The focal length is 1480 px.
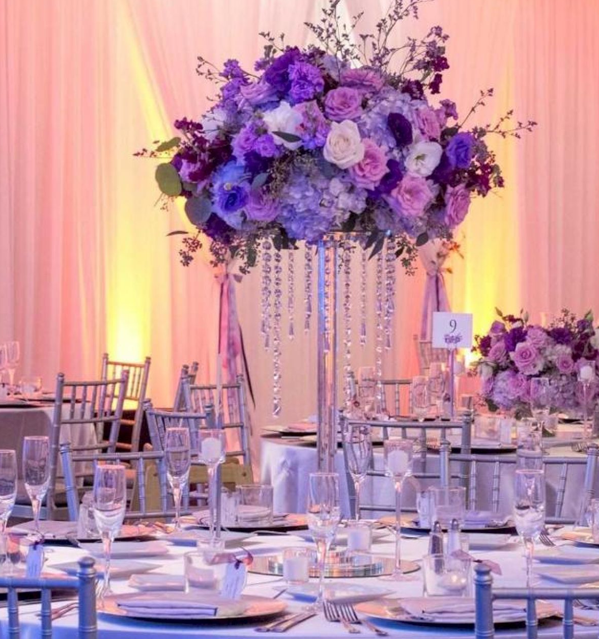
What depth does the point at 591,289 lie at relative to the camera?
12.0m

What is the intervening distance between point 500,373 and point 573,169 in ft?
22.0

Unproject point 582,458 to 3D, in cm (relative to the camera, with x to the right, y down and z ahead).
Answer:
(83, 41, 434)

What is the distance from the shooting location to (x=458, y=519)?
286 cm

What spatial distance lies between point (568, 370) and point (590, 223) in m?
6.86

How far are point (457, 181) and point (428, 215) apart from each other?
0.32 feet

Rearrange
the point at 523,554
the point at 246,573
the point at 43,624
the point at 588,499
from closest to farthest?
1. the point at 43,624
2. the point at 246,573
3. the point at 523,554
4. the point at 588,499

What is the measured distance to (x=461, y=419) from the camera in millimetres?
4860

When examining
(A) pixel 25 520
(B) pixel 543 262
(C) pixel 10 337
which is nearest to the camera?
(A) pixel 25 520

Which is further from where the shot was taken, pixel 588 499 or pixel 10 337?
pixel 10 337

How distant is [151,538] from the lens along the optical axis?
3281 mm

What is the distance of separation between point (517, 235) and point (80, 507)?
28.0 ft

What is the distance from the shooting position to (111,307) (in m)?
9.57

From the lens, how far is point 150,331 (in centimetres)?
971

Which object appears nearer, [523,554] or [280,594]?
[280,594]

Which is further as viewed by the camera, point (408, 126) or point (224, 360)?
point (224, 360)

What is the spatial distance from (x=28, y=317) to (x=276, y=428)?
372cm

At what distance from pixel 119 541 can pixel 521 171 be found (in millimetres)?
8664

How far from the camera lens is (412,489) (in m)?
5.19

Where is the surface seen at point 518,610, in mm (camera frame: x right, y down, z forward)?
(354, 469, 2377)

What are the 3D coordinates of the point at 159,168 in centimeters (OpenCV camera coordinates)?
(-32, -34, 334)

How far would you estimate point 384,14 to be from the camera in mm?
10653

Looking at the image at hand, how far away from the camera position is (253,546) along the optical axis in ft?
10.6
